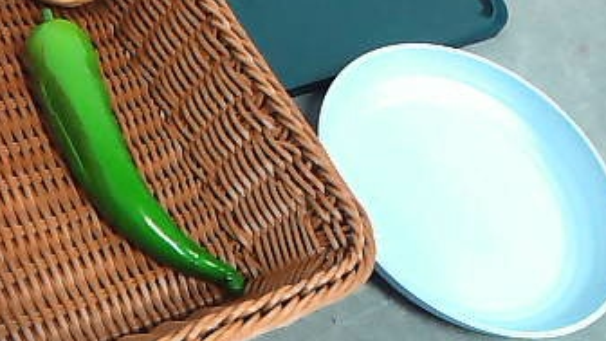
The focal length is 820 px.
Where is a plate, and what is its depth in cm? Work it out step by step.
Pixel: (489, 197)
Opposite edges: (417, 43), (543, 337)
Size in the image = √((543 - 417)² + (337 - 43)²) = 320 px
Actual size ≈ 19.2 cm
Depth = focal length × actual size / size in the image = 820 × 19.2 / 320 = 49.2 cm
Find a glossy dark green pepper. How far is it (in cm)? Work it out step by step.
Pixel: (60, 51)
Opposite edges: (33, 31), (190, 274)
Size in the image = √((190 - 33)² + (274 - 31)²) = 289 px
Actual size ≈ 13.6 cm
Depth = focal length × actual size / size in the image = 820 × 13.6 / 289 = 38.6 cm
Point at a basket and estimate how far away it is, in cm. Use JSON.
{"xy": [45, 322], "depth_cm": 35.2}
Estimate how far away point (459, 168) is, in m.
0.50
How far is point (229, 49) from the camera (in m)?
0.40
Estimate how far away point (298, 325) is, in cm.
40.8
